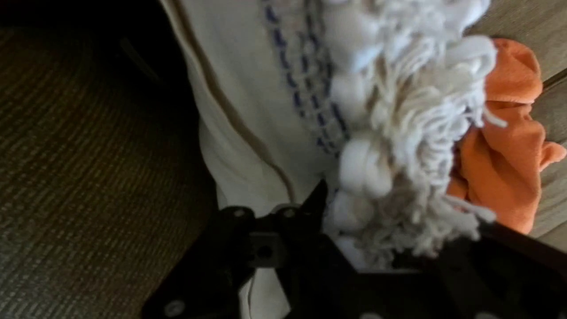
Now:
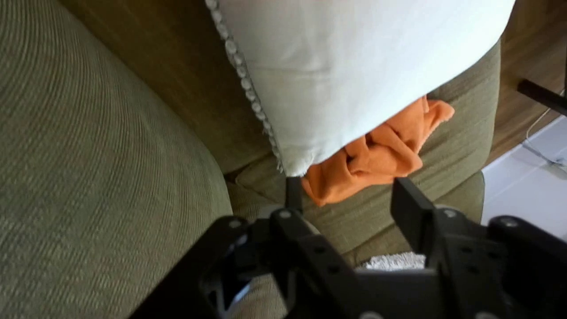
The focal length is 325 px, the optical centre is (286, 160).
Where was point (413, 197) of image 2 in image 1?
on the gripper
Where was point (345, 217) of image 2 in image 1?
hidden
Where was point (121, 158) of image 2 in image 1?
hidden
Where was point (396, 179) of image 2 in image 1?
on the gripper
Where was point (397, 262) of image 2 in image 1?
hidden
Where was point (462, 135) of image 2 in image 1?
out of view
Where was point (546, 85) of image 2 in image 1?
out of view
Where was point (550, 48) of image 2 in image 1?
out of view
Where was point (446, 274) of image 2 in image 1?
on the gripper
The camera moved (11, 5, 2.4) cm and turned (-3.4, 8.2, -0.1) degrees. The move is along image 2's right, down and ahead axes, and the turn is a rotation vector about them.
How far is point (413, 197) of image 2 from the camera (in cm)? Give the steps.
Same point in image 1: it moves with the camera, so can't triangulate
Depth ≈ 14.0 cm
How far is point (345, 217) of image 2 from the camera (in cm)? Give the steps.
Same point in image 1: hidden, so can't triangulate
Depth ≈ 90.2 cm
